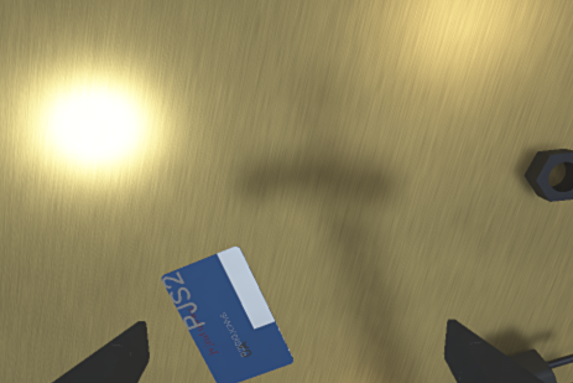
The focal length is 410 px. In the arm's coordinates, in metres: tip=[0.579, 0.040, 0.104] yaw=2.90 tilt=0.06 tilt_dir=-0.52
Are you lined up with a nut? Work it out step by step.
Nut: pixel (569, 181)
Where the gripper would land: (306, 240)
Offset right in the picture ~ 0.144 m
Offset up in the picture ~ 0.039 m
Picture right, in the arm's axes = (cos(yaw), sin(yaw)) = (cos(2.90), sin(2.90)) = (-0.971, 0.239)
Picture up, in the arm's axes = (-sin(yaw), cos(yaw)) = (-0.239, -0.971)
Move = offset right * picture right + offset up * picture up = 0.144 * (-0.971, 0.239) + 0.039 * (-0.239, -0.971) = (-0.149, -0.003) m
Target = tip + move = (0.579, 0.040) + (-0.149, -0.003) = (0.430, 0.037) m
Length of the move = sqrt((-0.149)**2 + (-0.003)**2) = 0.149 m
Lined up (within 0.02 m)? 0.149 >= 0.02, so no
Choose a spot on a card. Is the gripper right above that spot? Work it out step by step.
Card: pixel (228, 317)
Where the gripper would land: (306, 240)
Offset right in the picture ~ -0.049 m
Offset up in the picture ~ -0.052 m
Picture right, in the arm's axes = (cos(yaw), sin(yaw)) = (cos(2.90), sin(2.90)) = (-0.971, 0.239)
Picture up, in the arm's axes = (-sin(yaw), cos(yaw)) = (-0.239, -0.971)
Move = offset right * picture right + offset up * picture up = -0.049 * (-0.971, 0.239) + (-0.052) * (-0.239, -0.971) = (0.060, 0.039) m
Target = tip + move = (0.579, 0.040) + (0.060, 0.039) = (0.639, 0.079) m
Length of the move = sqrt(0.060**2 + 0.039**2) = 0.072 m
Lined up (within 0.02 m)? 0.072 >= 0.02, so no
